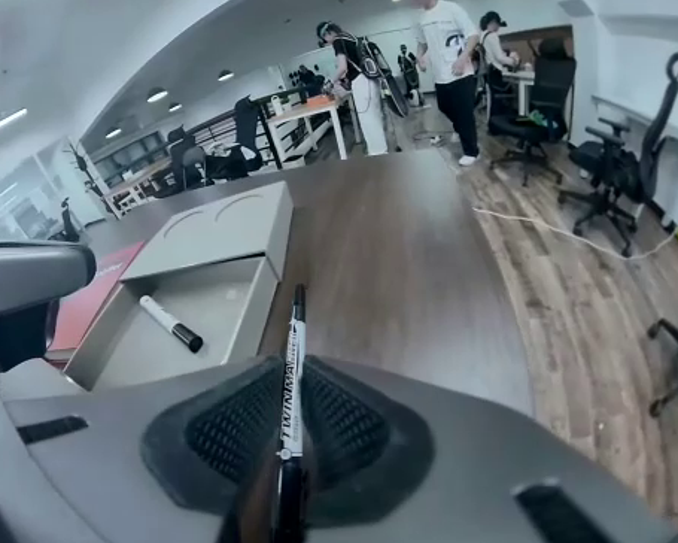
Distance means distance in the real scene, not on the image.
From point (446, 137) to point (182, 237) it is three hundred seven centimetres.
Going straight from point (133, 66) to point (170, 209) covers three hundred thirty-two centimetres.
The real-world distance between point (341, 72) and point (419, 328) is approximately two hundred fifteen centimetres.
